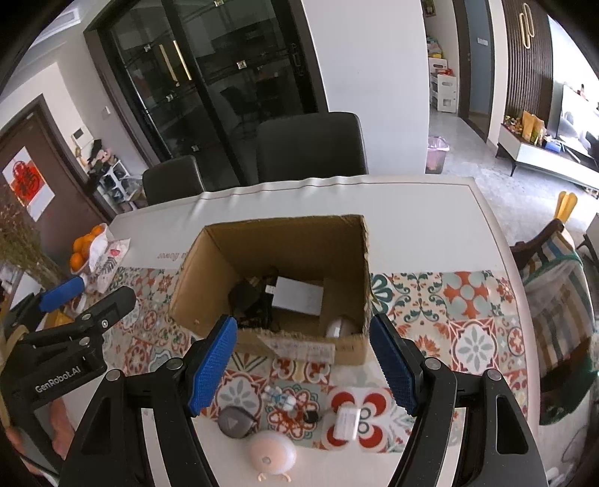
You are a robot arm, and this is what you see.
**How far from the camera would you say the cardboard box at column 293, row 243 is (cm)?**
about 32.1 cm

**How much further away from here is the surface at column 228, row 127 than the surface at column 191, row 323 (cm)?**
about 116.1 cm

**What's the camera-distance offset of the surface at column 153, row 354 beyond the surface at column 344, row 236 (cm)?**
about 8.9 cm

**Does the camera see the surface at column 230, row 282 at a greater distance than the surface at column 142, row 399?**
yes

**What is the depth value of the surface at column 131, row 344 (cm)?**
about 40.4 cm

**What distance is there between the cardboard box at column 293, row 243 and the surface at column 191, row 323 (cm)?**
about 17.2 cm

